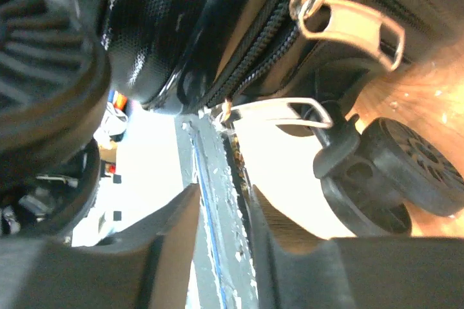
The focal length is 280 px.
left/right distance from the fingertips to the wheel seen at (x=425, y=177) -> right: 0.08 m
